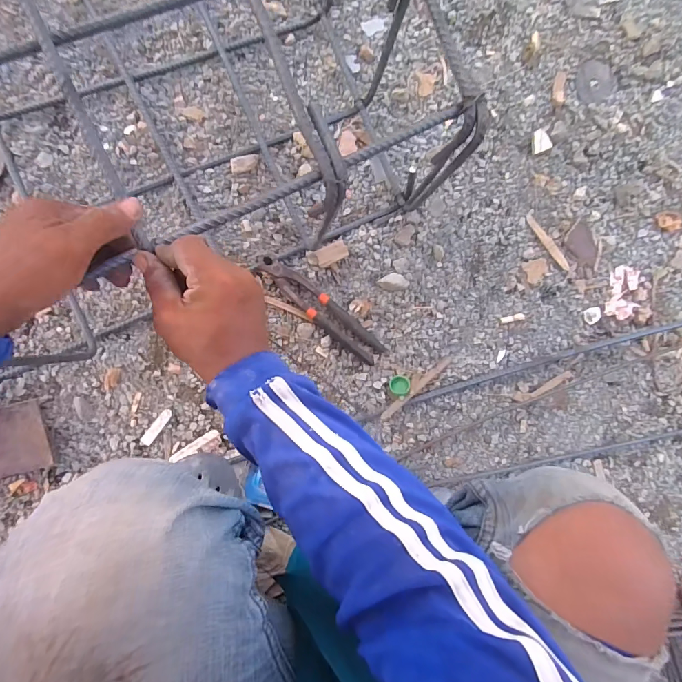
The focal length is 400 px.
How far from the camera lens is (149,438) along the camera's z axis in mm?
569

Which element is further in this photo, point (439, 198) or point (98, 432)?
point (439, 198)

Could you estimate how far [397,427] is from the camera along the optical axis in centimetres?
60.7

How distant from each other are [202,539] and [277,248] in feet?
1.482

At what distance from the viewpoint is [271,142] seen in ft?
1.917

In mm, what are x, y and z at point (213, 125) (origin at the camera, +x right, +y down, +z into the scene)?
(-188, -320, 588)

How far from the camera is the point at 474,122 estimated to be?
1.191ft

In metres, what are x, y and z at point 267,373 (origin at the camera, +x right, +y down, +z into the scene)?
(-0.056, 0.025, 0.304)

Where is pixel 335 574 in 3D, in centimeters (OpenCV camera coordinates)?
(-0.3, 15.2, 25.7)

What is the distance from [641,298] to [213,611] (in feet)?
2.437

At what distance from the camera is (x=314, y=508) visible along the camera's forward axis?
0.269 metres

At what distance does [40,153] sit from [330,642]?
69.8 centimetres

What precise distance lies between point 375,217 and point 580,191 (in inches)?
13.52

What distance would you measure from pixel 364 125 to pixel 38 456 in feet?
2.148

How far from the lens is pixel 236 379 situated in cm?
29.2

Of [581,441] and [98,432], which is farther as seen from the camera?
[581,441]

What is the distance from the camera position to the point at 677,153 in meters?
0.665

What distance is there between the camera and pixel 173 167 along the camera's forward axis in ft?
1.874

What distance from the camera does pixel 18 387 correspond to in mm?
548

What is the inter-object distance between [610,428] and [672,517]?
194 millimetres
